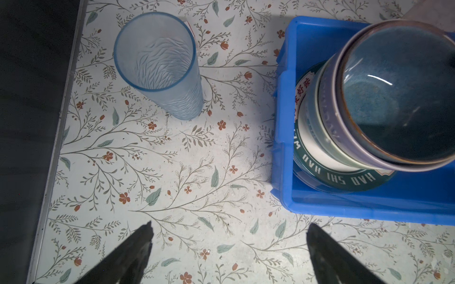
For the blue tumbler at (160, 64) to get to the lilac bowl at (340, 128), it must be dragged across the image to the right.
The side of the image the green lettered plate at (344, 176) must move toward to reach the blue tumbler at (160, 64) is the left.
Pushing the lilac bowl at (340, 128) to the green lettered plate at (344, 176) moves it, in depth from the camera, farther
Vertical direction in the photo, the lilac bowl at (340, 128) to the blue tumbler at (160, 64): up.
Vertical direction in the photo, the green lettered plate at (344, 176) to the lilac bowl at (340, 128): up.
